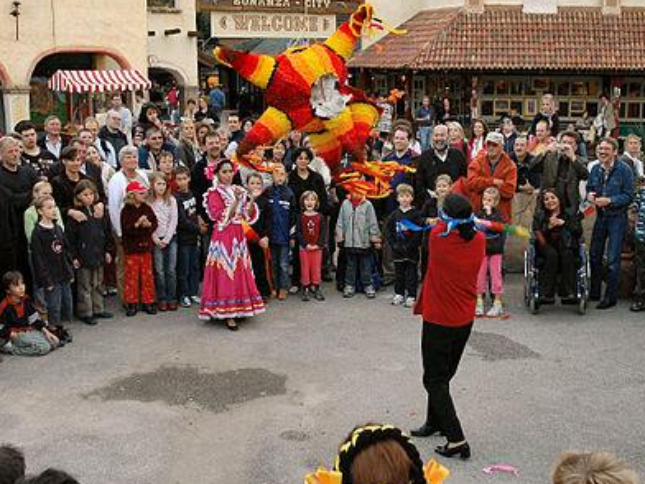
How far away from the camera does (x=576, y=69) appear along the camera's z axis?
21.5 metres

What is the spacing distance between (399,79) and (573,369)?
17823 mm

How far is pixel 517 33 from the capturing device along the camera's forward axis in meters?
22.3

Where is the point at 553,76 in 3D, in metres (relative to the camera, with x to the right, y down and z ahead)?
(6.01, -4.30, 22.70)

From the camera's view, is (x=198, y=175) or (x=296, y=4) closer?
(x=198, y=175)

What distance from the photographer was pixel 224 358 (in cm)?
813

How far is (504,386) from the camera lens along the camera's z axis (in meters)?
7.29

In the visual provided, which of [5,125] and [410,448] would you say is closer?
[410,448]

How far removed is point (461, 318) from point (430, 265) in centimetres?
41

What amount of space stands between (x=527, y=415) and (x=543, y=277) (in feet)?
10.2

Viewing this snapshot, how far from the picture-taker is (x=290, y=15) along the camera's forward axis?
19.8m

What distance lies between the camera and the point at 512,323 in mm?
9181

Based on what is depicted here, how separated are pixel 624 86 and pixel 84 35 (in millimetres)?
13454

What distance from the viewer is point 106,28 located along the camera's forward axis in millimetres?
20220

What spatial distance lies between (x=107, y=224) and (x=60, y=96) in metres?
14.4

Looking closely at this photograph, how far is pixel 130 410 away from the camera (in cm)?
686

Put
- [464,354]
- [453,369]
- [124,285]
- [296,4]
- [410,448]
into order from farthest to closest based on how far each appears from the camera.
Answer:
1. [296,4]
2. [124,285]
3. [464,354]
4. [453,369]
5. [410,448]

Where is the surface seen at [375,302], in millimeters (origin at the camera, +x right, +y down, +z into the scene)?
(617, 691, 10125)

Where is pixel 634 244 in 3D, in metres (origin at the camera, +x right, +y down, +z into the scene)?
(3.51, 0.03, 9.77)

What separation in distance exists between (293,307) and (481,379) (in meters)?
3.03

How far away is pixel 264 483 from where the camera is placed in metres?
5.60

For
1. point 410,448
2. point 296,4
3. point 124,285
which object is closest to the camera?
point 410,448

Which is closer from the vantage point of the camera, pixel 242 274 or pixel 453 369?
pixel 453 369
